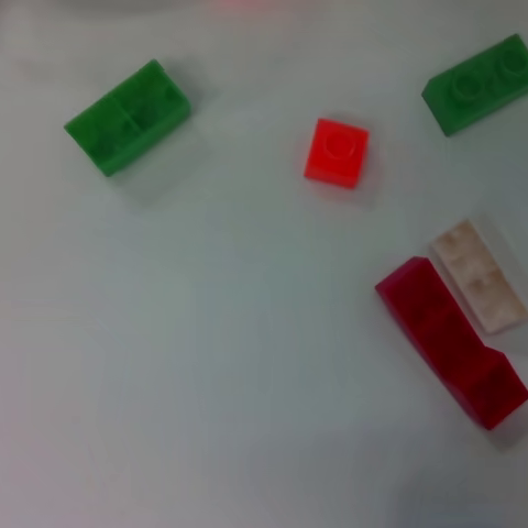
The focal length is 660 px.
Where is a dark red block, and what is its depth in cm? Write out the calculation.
Location: (452, 342)
Edge pixels: (395, 271), (509, 414)
Span in pixels = sqrt((509 - 395)^2 + (414 - 271)^2) = 183 px
Real span ≈ 5.1 cm
Distance = focal length * real span / span in pixels = 660 * 5.1 / 183 = 18.4 cm
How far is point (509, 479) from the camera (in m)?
0.192
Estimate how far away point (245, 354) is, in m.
0.193
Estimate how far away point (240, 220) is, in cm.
19.8
